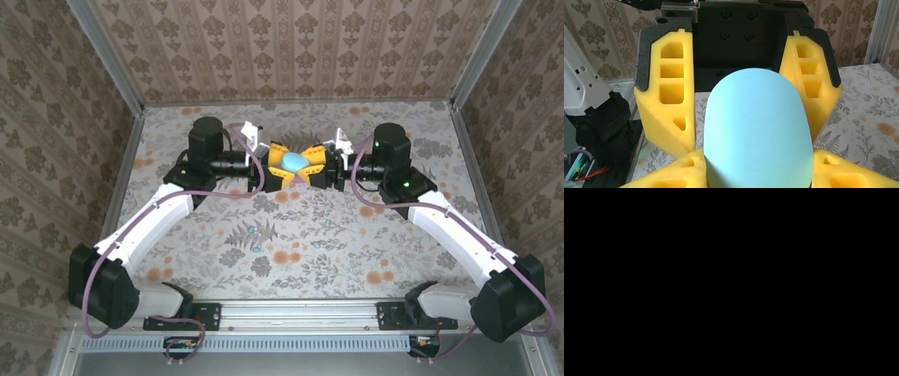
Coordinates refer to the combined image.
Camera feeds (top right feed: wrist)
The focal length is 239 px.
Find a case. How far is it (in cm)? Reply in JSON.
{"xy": [759, 141], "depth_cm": 8.3}
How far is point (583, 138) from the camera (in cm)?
40.2
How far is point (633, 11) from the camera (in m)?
0.650
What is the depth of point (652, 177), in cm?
7.1
